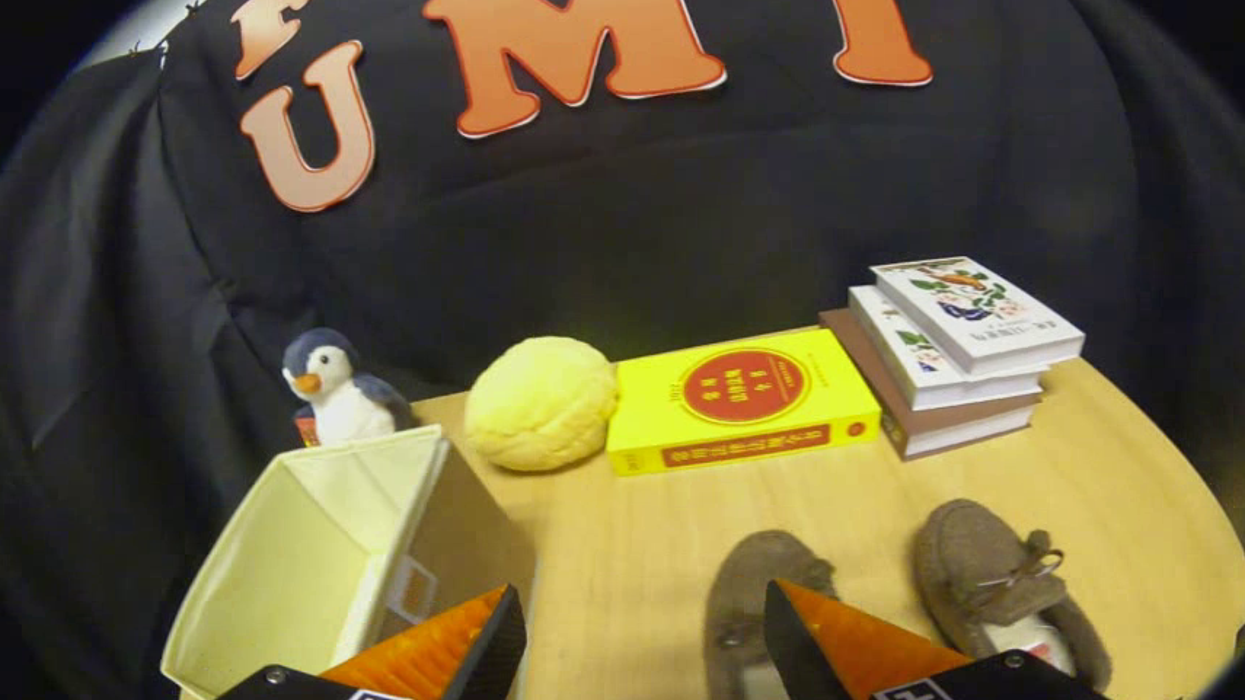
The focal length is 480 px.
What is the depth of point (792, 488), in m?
0.41
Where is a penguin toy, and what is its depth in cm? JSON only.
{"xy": [358, 406], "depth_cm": 53.8}
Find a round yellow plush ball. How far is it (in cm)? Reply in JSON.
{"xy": [540, 399], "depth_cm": 44.1}
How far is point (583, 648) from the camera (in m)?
0.30
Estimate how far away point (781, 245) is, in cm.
61.5
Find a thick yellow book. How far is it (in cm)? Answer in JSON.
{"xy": [766, 396], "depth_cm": 47.2}
